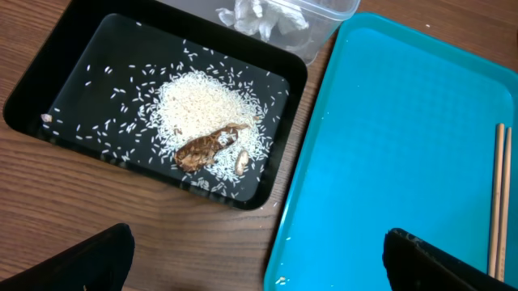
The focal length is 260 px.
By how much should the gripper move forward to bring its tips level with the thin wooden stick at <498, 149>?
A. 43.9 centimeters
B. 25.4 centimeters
B
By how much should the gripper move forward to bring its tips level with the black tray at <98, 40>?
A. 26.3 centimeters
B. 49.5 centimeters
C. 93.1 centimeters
A
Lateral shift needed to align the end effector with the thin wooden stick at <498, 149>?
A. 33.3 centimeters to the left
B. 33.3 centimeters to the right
B
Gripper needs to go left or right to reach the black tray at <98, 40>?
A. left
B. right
A
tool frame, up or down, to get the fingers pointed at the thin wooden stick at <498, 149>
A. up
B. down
B
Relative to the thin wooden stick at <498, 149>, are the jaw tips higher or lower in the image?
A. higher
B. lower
B
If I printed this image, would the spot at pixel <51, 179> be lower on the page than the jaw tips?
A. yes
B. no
B
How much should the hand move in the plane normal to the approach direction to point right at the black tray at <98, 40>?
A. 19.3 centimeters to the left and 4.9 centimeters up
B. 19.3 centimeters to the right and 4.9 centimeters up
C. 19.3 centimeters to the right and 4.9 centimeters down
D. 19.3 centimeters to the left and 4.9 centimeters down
A
